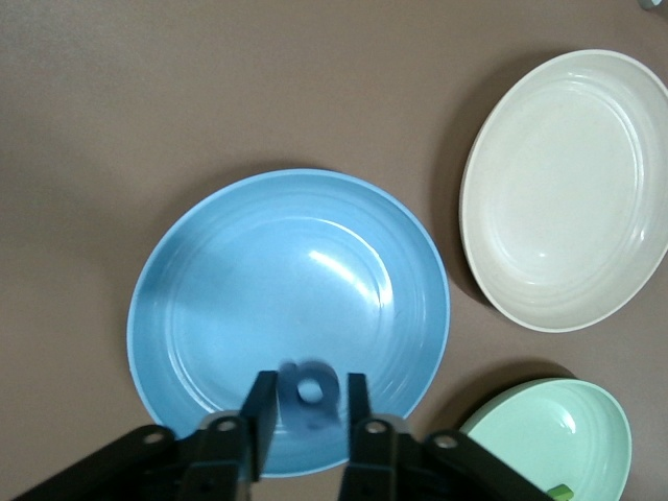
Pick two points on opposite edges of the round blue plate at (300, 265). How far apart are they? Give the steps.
Actual span ≈ 19.6 cm
Opposite edges: (151, 253), (430, 381)
Span in the image = √((430 − 151)² + (381 − 253)²) = 307 px
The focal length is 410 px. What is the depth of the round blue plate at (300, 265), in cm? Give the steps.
Depth = focal length × actual span / span in the image = 410 × 19.6 / 307 = 26.2 cm
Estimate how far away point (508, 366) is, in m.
0.327
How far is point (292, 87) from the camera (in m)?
0.238
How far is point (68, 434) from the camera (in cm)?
24.3
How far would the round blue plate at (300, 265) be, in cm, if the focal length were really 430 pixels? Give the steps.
Depth = focal length × actual span / span in the image = 430 × 19.6 / 307 = 27.5 cm
